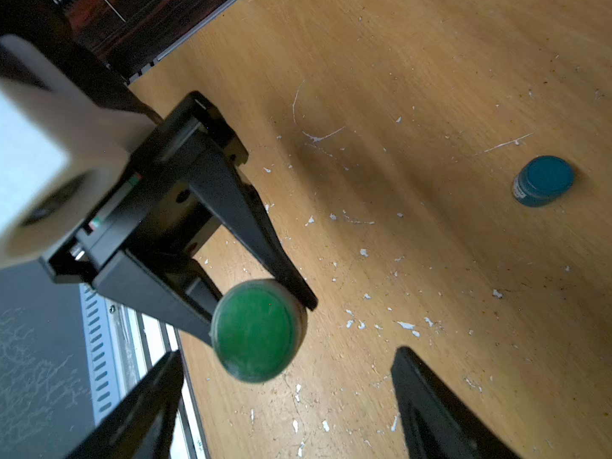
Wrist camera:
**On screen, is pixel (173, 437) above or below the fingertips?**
Below.

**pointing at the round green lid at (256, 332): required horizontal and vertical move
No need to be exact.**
Left 0.01 meters / up 0.01 meters.

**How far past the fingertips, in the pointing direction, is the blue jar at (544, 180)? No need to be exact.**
0.16 meters.

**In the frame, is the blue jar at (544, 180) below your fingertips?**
No.

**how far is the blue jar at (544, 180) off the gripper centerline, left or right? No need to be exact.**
Right 0.22 meters.

